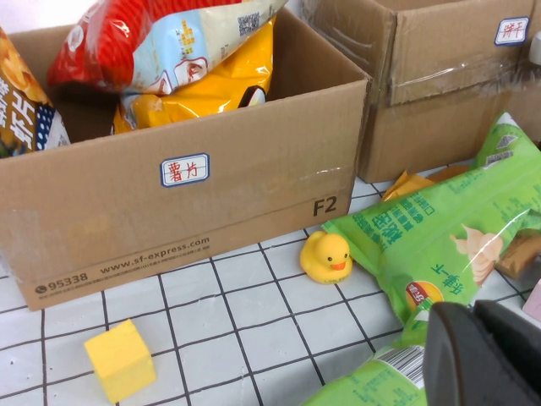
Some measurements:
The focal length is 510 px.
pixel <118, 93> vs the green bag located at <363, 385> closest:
the green bag located at <363, 385>
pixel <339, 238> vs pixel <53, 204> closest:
pixel <53, 204>
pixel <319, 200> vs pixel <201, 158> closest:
pixel <201, 158>
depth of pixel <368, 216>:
0.434 m
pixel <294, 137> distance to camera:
0.411 m
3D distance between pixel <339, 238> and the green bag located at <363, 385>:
0.147 m
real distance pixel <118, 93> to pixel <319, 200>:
0.201 m
